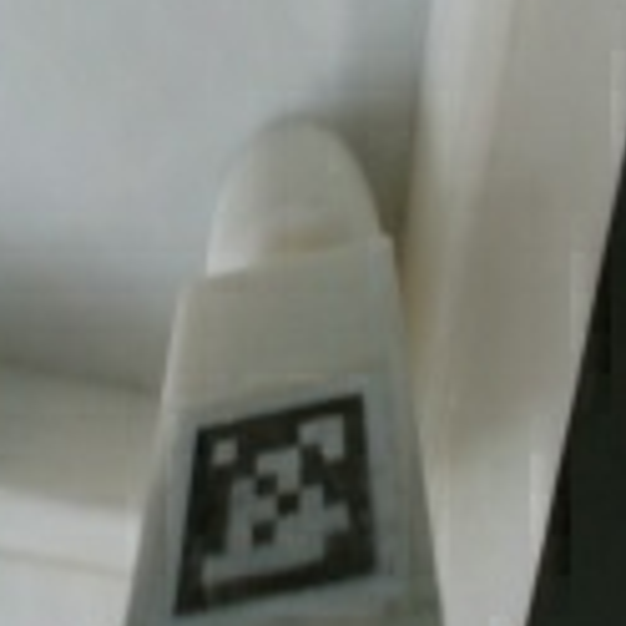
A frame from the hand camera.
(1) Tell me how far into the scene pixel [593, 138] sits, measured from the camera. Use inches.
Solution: 4.8
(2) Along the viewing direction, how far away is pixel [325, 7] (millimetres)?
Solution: 141
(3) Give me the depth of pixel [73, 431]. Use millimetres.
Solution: 144
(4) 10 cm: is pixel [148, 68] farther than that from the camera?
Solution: Yes.
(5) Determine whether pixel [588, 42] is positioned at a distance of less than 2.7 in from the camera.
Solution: No.
